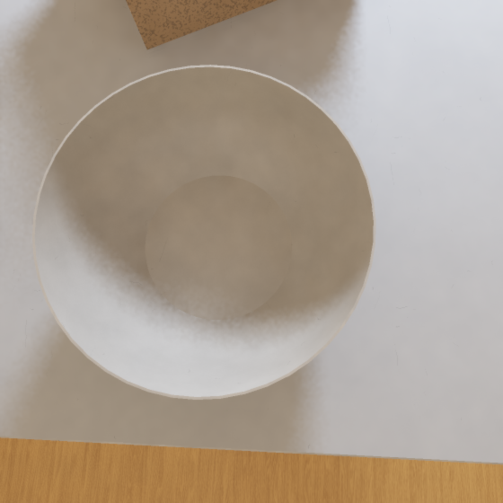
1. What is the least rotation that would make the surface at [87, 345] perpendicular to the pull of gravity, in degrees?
88
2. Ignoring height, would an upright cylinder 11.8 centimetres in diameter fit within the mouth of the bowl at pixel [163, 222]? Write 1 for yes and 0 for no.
1
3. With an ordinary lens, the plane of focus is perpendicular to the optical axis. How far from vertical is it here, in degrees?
80
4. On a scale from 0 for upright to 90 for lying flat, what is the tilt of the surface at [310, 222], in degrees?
39
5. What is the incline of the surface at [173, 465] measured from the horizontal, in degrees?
0
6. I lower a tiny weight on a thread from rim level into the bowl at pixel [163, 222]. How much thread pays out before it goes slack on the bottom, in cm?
8.9
